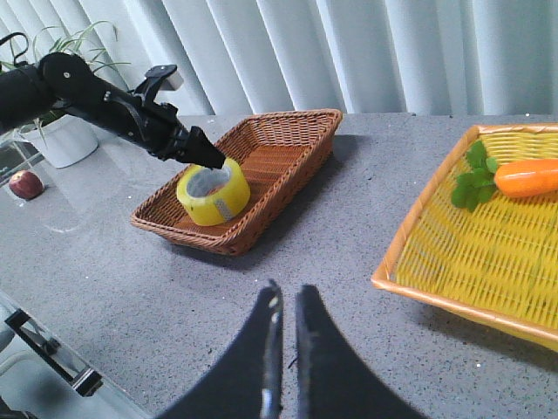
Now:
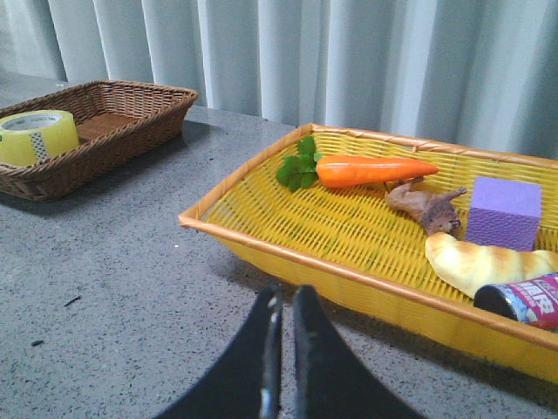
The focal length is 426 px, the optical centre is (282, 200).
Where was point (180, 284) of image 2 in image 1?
[383, 336]
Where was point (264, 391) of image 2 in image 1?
on the gripper
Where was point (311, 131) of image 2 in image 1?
[478, 134]
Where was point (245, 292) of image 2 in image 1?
[452, 343]
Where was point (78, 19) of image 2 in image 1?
[214, 59]
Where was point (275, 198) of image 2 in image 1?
[456, 224]
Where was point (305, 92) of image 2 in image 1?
[453, 74]
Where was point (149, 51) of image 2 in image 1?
[281, 72]
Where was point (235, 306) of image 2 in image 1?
[447, 361]
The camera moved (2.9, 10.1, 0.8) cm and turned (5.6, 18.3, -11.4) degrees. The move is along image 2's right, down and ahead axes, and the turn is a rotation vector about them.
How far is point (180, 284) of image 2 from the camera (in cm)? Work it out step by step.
Same point in image 1: (383, 336)
Lens distortion: small
Without the rotation = (383, 336) rotated by (-5.6, -18.3, 11.4) degrees = (213, 386)
Parallax in y = 386 - 284 = 102 px
Pixels from centre = 386 - 200 = 186 px
Depth = (focal length * move down - pixels from centre * move ahead) / parallax = (426 * 10.1 - 186 * 0.8) / 102 = (4302.6 - 148.8) / 102 = 4153.8 / 102 = 40.7 cm
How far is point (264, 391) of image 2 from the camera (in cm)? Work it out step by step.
Same point in image 1: it moves with the camera, so can't triangulate
Depth by eye ~ 6.8 cm
